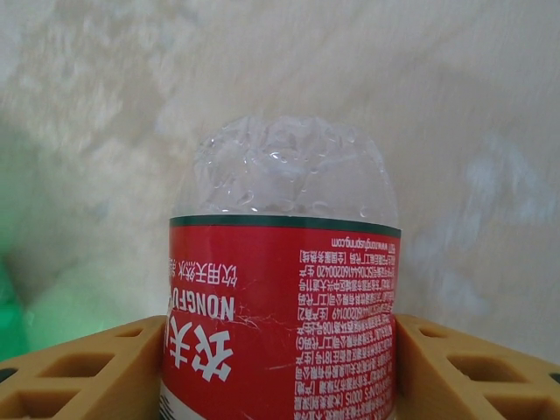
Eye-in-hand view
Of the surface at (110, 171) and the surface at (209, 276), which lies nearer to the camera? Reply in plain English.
The surface at (209, 276) is nearer.
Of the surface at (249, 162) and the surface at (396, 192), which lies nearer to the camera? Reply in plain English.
The surface at (249, 162) is nearer.
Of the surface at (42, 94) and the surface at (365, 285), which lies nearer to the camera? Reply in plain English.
The surface at (365, 285) is nearer.
